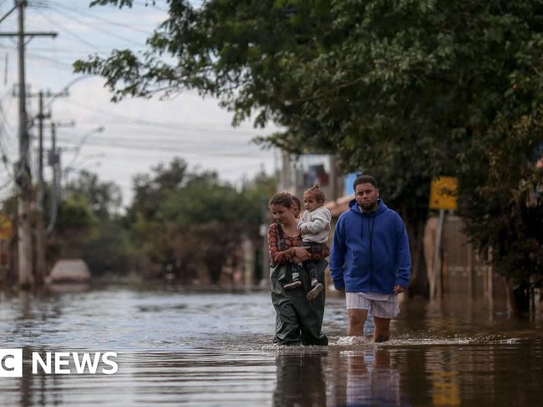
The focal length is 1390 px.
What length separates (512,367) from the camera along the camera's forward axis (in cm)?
1060

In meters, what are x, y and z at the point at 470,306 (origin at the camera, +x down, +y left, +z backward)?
(2.03, -3.92, -27.43)

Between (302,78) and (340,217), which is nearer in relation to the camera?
(340,217)

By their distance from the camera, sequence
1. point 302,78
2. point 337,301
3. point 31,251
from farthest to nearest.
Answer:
point 31,251 → point 337,301 → point 302,78

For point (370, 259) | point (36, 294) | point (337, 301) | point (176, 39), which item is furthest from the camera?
point (36, 294)

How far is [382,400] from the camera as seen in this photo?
853 centimetres

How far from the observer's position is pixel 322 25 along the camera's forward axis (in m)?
24.6

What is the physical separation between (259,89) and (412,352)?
15.0 metres

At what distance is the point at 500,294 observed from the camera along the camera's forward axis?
33196mm

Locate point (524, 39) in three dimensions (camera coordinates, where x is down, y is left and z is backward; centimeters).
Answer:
(-249, -382, -2107)

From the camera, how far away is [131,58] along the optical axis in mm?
26933

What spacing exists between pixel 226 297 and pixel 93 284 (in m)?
37.6

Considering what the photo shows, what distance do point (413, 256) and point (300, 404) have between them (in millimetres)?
26675

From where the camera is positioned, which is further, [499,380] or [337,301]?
[337,301]

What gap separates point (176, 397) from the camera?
8.77 m

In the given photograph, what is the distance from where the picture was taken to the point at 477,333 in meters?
16.3

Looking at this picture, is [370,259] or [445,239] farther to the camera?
[445,239]

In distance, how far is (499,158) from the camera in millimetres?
19474

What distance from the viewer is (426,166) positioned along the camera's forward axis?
26.5 metres

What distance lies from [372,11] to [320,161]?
184 feet

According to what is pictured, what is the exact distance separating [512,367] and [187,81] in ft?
57.0

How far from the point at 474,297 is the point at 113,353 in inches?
894

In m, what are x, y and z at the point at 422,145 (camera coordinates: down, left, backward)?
(-1.06, -2.77, -25.54)
